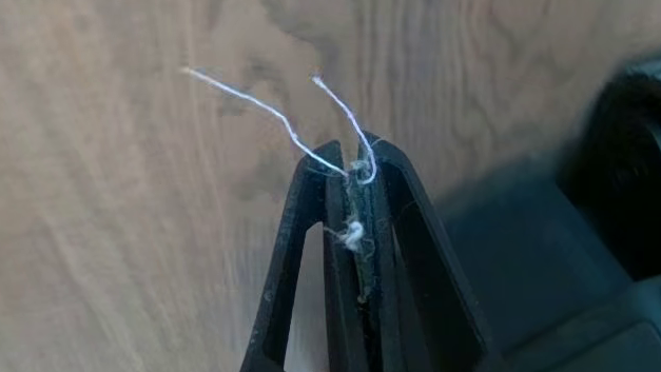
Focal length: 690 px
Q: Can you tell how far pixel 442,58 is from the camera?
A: Approx. 44.7cm.
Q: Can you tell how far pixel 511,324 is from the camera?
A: Approx. 45.1cm.
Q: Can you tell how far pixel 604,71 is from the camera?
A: Approx. 50.8cm.
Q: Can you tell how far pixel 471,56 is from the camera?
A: Approx. 45.3cm.
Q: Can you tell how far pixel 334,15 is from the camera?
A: Approx. 39.1cm.
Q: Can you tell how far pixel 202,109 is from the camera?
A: Approx. 41.9cm.
